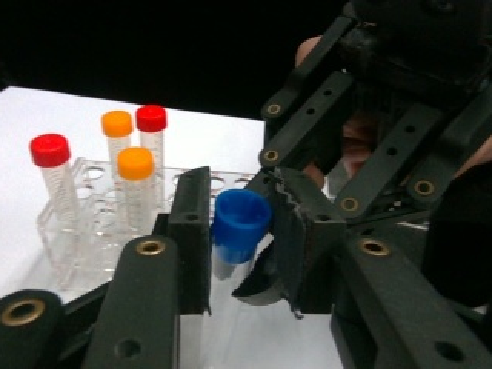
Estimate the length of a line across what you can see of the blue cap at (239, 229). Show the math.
Physical span ≈ 2.4 cm
Edge pixels: (233, 264), (247, 190)
Span in pixels = √((247 − 233)² + (264 − 190)²) = 75 px
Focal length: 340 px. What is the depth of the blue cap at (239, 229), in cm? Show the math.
Distance = focal length × physical span / span in pixels = 340 × 2.4 / 75 = 10.9 cm
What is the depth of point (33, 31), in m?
1.151
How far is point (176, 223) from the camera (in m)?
0.074
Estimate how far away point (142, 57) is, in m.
1.039
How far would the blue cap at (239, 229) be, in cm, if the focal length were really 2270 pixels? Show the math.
Distance = focal length × physical span / span in pixels = 2270 × 2.4 / 75 = 72.6 cm
